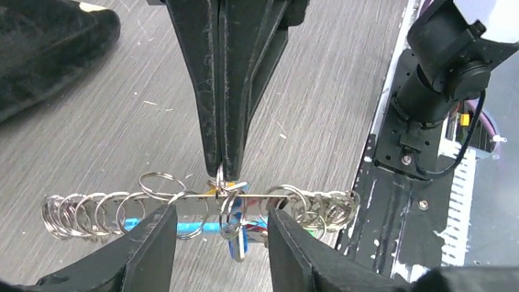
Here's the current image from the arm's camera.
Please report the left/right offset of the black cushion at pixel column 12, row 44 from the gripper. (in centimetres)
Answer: My estimate is 21.7 cm to the left.
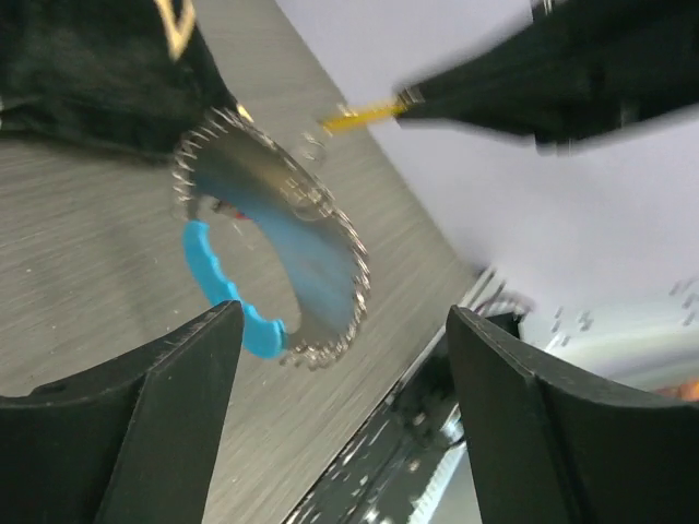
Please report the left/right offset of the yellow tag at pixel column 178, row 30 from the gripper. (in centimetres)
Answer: My estimate is 15.0 cm to the left.
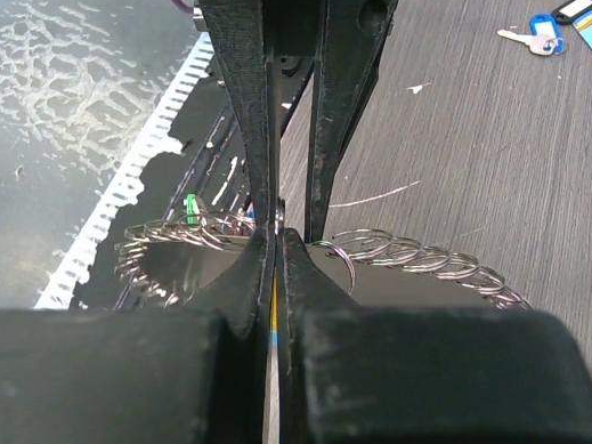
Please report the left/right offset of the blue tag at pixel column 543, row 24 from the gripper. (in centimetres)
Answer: My estimate is 25.4 cm to the right.
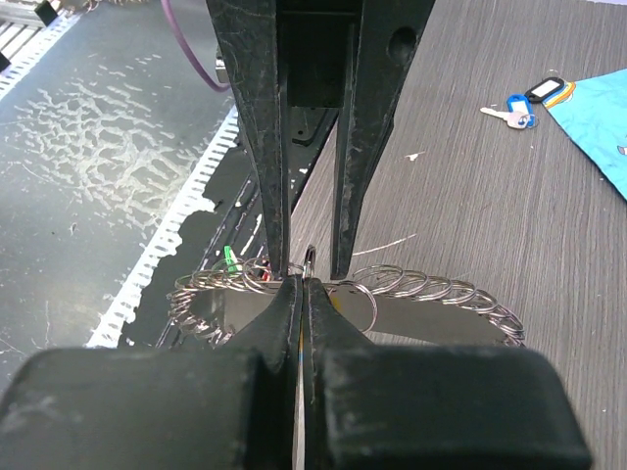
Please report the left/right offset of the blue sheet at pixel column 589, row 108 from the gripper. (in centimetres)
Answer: My estimate is 31.5 cm to the right.
